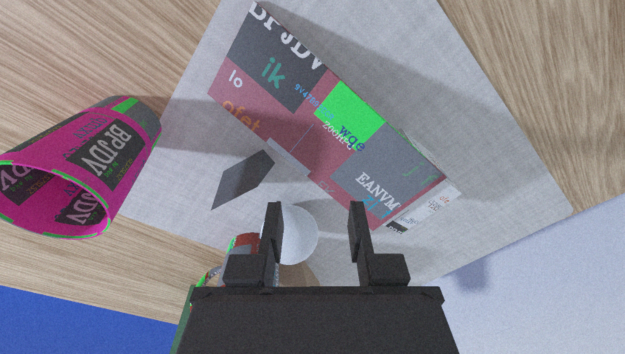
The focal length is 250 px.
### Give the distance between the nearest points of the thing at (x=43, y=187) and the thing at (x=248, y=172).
58mm.

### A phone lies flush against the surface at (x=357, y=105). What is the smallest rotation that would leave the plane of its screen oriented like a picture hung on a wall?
69 deg.

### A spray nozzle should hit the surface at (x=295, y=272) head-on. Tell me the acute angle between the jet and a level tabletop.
39 deg.

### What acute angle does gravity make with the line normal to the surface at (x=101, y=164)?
86 deg.

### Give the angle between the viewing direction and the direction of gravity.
41 deg.

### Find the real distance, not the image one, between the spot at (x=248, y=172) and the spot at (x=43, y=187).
133mm.

